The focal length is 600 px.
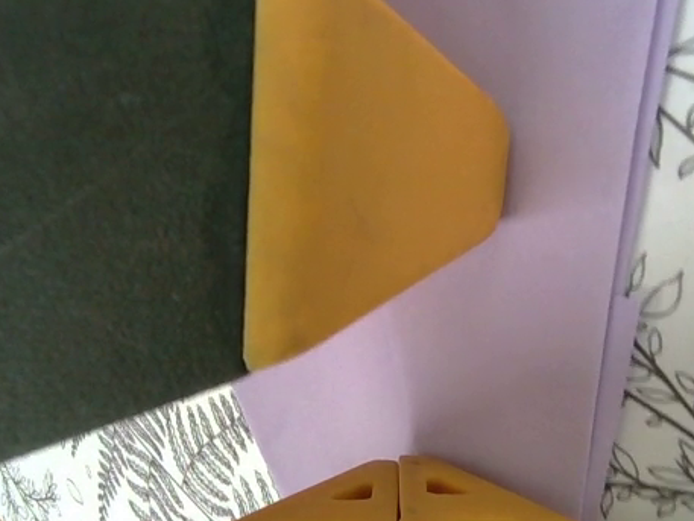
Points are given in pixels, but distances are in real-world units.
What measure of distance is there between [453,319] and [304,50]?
0.048 m

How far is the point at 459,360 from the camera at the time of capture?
3.33 inches

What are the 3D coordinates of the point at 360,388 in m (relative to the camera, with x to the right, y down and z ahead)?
(0.002, 0.021, 0.099)

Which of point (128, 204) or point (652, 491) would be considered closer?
point (128, 204)

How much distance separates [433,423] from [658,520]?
3.3 cm

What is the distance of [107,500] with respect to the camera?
0.568ft

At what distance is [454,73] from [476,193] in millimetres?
14

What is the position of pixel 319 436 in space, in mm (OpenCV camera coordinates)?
(-5, 31, 107)

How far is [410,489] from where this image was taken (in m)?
0.078

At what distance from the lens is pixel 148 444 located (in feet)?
0.499

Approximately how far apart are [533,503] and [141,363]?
5.2 centimetres

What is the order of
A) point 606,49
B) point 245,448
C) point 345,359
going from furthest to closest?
1. point 245,448
2. point 345,359
3. point 606,49

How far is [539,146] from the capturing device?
0.073 m

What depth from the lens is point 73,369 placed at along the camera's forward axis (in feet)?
0.161

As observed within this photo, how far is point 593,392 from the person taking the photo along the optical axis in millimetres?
72

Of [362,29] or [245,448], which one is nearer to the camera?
[362,29]

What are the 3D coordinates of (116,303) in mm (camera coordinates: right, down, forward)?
(-18, 3, 48)

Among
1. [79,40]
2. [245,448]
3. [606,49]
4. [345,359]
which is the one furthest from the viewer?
[245,448]

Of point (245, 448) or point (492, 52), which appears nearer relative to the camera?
point (492, 52)

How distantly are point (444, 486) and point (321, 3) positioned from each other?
0.207ft

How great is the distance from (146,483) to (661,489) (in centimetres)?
12.8

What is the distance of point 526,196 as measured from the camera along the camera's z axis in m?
0.075

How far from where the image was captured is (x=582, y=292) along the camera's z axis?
0.234 ft
